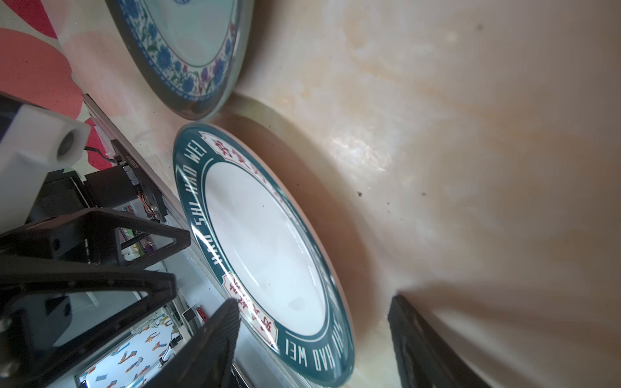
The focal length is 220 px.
Query: Relative to my gripper, is the lettered plate near (264, 252) on the left or the right?
Result: Left
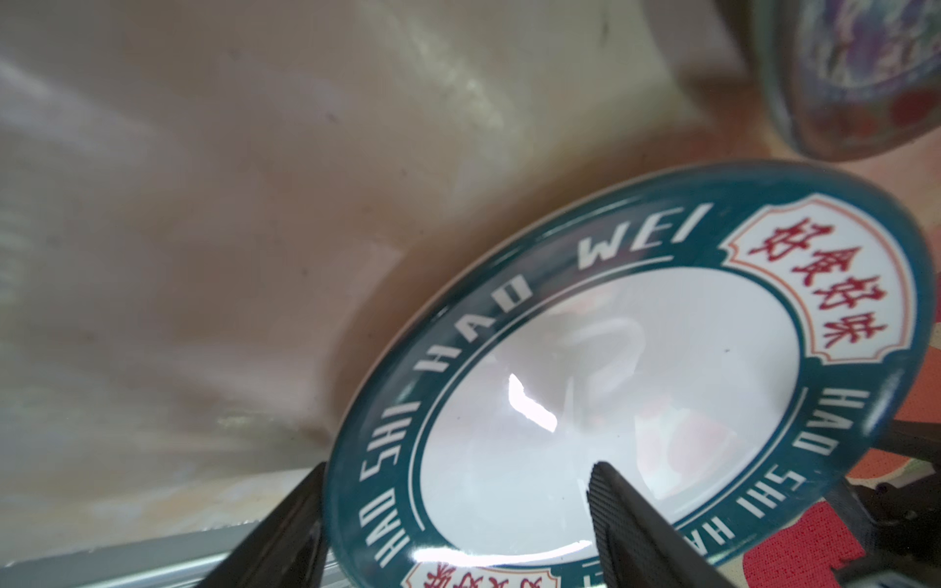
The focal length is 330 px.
Query: Relative to my gripper, is the lettered plate near (691, 333) on the left or the right?
Result: Right
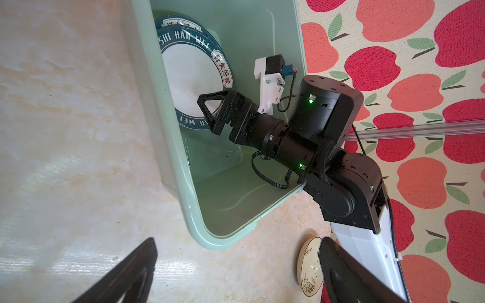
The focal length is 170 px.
Query: Relative to my gripper, is the plastic bin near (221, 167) on the left or the right?
Result: Left
